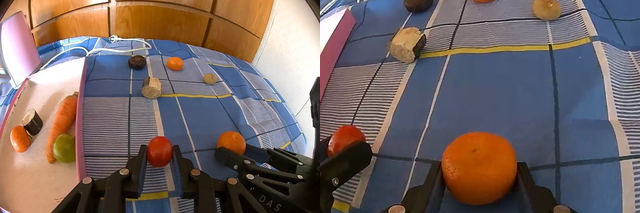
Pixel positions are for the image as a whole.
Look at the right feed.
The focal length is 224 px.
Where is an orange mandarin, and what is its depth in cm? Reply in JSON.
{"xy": [479, 167], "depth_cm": 10.0}
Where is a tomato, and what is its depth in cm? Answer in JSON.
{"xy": [344, 139], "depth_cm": 12.8}
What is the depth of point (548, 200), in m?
0.083
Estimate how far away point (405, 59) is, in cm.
20.5
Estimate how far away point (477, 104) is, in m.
0.162
